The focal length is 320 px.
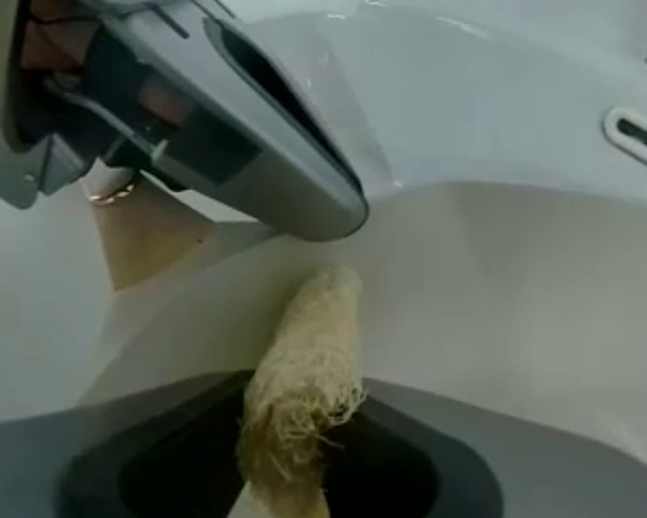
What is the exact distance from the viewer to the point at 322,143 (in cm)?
12.1

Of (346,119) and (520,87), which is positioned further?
(346,119)

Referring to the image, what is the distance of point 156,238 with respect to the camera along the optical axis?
5.53 inches

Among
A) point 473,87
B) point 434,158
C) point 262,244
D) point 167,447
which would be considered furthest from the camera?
point 434,158

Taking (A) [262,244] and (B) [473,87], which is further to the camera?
(B) [473,87]

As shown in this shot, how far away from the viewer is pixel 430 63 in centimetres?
19.6

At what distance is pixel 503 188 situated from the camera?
0.476 feet

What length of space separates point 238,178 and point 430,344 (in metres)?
0.12

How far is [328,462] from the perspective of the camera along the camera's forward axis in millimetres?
71

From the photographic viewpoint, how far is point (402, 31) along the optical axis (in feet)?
0.65

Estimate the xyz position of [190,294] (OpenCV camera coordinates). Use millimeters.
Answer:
(-57, 16, 134)

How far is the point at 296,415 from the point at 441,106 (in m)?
0.21

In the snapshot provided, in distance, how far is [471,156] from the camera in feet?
0.67

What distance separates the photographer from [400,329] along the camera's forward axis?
0.16 m

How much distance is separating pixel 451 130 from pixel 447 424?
0.20 metres

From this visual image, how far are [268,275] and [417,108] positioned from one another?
0.17 meters

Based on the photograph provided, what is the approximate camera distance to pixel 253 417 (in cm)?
7.3

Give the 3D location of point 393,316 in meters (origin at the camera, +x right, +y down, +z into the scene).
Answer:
(0.033, 0.027, 0.155)

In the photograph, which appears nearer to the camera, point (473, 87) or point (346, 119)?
point (473, 87)

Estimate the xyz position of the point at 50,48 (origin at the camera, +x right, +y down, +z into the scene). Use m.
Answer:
(-0.092, -0.068, 0.073)

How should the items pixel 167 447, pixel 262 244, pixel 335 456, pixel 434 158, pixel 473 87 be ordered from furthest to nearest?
pixel 434 158, pixel 473 87, pixel 262 244, pixel 335 456, pixel 167 447

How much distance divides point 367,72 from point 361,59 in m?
0.01

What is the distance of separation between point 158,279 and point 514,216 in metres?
0.17
